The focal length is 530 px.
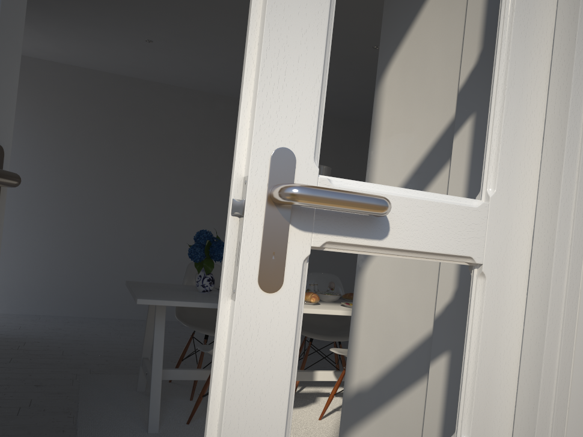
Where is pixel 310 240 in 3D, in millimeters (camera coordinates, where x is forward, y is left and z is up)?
(816, -29, -34)

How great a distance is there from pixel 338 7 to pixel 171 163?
2904 mm

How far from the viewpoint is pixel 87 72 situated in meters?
5.56

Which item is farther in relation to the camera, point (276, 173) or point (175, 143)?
point (175, 143)

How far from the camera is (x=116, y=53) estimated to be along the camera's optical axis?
4.99 m

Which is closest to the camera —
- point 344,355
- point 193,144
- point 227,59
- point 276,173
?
point 276,173

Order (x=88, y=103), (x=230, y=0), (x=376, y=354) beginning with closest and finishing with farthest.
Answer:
1. (x=376, y=354)
2. (x=230, y=0)
3. (x=88, y=103)

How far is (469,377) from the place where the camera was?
93cm

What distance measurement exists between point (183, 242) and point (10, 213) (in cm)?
174

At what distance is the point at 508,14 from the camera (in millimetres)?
964

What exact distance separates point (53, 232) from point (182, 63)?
2152mm

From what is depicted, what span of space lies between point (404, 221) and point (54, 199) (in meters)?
5.25

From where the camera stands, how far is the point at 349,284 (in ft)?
21.7

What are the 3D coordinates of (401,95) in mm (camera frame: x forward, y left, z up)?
(1673, -342, 381)

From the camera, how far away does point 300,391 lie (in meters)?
3.54

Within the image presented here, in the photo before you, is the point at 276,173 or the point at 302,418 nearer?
the point at 276,173

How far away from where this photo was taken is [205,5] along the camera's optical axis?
3759 mm

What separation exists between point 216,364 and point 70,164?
17.2 feet

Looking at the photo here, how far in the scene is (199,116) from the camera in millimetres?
5969

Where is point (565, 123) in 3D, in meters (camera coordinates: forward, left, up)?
(0.94, -0.48, 0.16)

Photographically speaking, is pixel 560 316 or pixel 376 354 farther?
pixel 376 354

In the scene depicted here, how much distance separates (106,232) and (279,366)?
518 cm

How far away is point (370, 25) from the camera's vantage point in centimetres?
380
